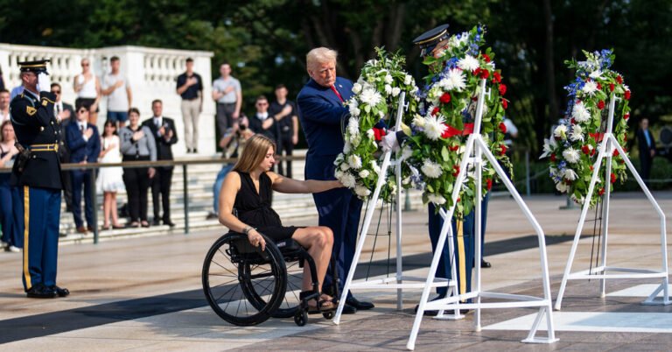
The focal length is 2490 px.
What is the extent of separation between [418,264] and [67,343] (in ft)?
32.3

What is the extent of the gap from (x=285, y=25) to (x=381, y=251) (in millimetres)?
39213

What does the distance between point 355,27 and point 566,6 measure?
12.9m

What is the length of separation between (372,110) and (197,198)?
77.5 feet

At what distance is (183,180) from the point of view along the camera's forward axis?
39.1m

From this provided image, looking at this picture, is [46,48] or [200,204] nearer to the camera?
[200,204]

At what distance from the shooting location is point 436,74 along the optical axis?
16.7 m

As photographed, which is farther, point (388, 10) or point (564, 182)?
point (388, 10)

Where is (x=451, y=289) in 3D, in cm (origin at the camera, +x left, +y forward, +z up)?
(-85, 1838, -84)

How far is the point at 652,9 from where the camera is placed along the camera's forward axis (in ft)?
243

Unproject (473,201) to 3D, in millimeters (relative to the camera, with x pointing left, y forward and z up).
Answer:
(-901, 16300, -169)

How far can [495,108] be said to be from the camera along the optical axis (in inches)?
664

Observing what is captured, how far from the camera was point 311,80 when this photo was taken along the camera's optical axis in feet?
61.2

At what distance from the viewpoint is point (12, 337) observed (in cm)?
1730

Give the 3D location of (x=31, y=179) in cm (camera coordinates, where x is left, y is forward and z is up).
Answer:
(277, 2261, -3)

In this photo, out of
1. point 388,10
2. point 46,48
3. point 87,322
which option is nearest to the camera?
point 87,322

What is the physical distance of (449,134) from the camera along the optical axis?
623 inches

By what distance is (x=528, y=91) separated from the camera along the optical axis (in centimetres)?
7909

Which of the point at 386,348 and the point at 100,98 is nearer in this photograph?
the point at 386,348

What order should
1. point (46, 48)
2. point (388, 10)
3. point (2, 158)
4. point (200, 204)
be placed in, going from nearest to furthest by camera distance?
1. point (2, 158)
2. point (200, 204)
3. point (46, 48)
4. point (388, 10)

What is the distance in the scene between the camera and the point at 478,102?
634 inches

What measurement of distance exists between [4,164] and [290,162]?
11010 millimetres

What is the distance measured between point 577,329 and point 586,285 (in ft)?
16.3
